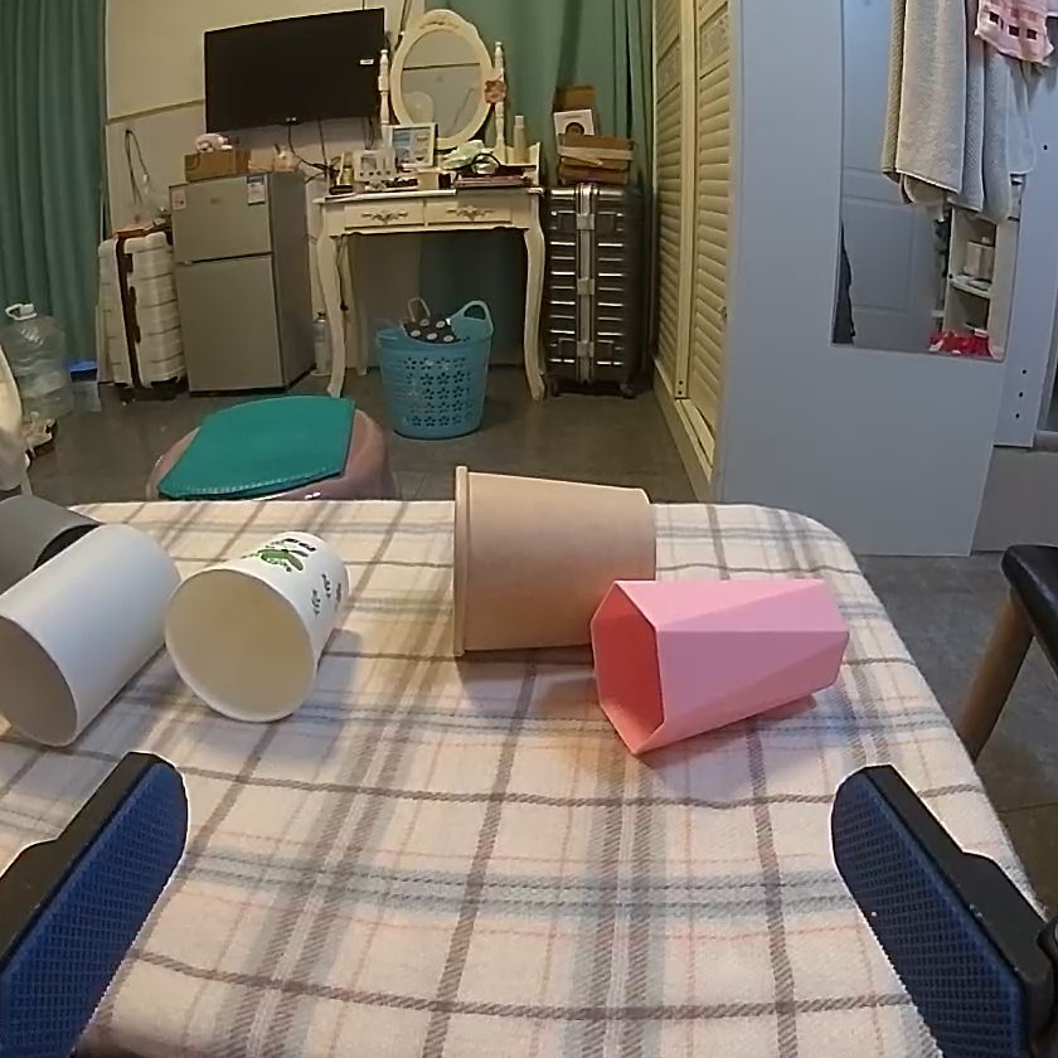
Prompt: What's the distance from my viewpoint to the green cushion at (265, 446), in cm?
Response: About 77.9 centimeters.

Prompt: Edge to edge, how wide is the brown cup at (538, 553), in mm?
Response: About 87 millimeters.

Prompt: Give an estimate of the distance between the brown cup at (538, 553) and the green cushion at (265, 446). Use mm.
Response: About 537 millimeters.

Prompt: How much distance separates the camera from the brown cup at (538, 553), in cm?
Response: About 32.7 centimeters.

